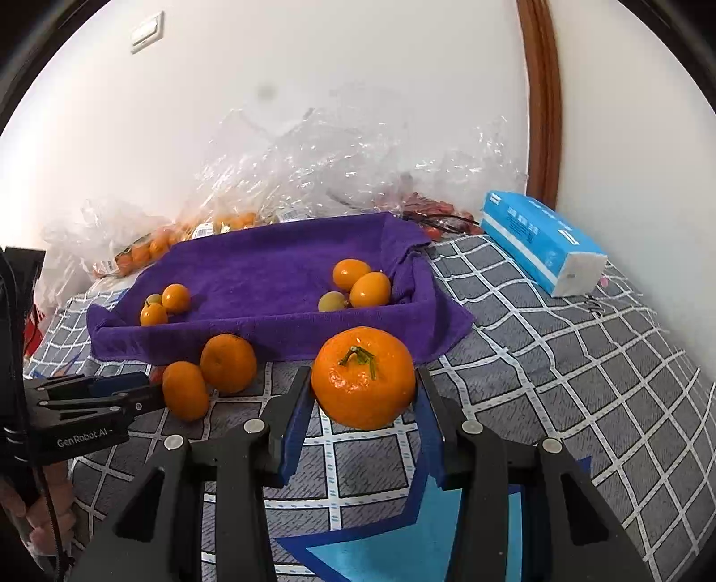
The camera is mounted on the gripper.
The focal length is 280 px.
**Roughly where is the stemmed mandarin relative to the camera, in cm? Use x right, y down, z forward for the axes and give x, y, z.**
0.0, 2.6, 9.8

